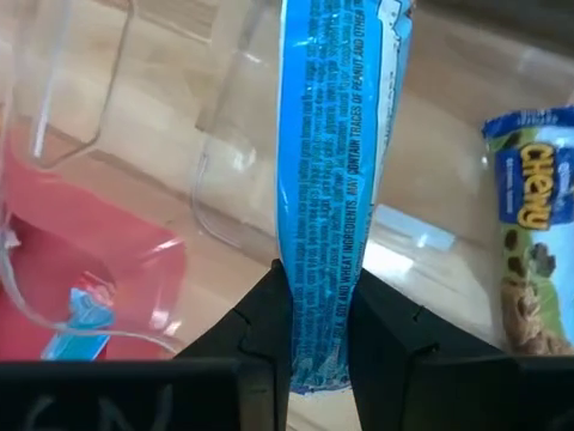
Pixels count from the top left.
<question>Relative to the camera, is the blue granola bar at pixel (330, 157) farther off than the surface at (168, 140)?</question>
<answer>No.</answer>
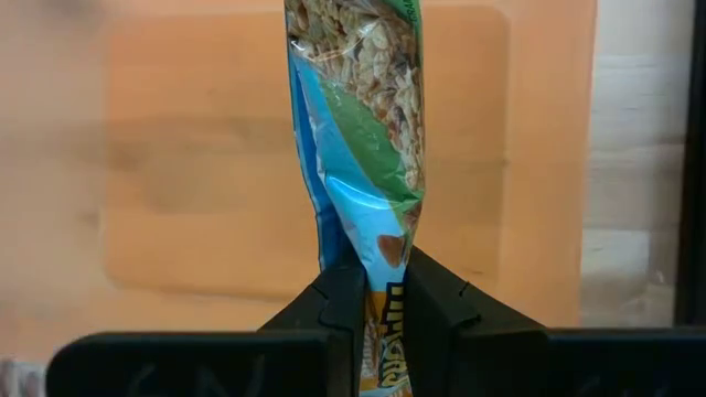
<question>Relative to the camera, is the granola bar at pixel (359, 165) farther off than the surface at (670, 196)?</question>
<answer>No.</answer>
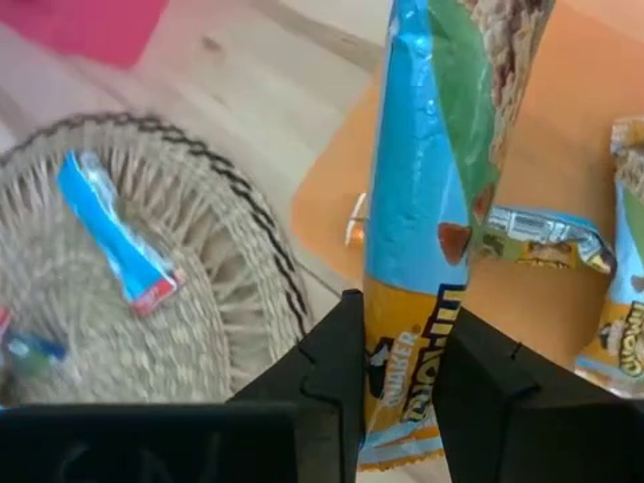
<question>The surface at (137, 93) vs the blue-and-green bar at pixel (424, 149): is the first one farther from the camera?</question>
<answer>Yes.</answer>
